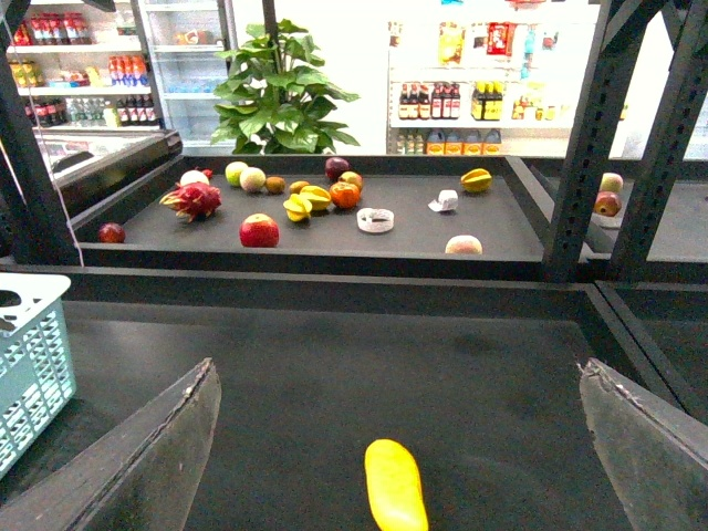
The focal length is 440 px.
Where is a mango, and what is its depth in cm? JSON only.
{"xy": [395, 485], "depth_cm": 48.7}
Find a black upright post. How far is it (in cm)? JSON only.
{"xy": [586, 133], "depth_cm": 68.0}
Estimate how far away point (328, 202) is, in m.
1.279
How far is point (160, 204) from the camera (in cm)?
136.0
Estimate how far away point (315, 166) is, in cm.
160.3
